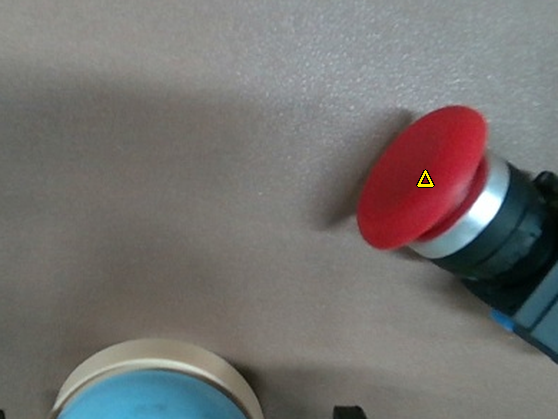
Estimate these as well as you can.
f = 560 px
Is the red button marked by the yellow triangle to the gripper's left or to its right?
right
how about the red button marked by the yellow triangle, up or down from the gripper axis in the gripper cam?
up
